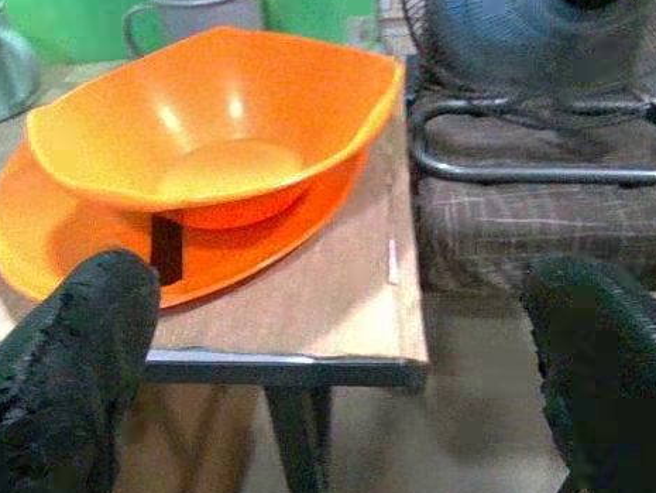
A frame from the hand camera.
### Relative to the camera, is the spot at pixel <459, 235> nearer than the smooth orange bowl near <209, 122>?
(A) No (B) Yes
A

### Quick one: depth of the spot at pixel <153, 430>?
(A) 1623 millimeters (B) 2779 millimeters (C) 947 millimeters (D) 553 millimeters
D

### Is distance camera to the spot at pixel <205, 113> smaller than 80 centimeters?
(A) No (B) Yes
B

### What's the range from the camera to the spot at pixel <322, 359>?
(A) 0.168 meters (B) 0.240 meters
B

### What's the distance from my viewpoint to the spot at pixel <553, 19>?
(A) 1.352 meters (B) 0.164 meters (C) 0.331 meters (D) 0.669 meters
D

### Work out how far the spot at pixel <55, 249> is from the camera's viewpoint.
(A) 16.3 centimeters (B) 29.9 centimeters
B

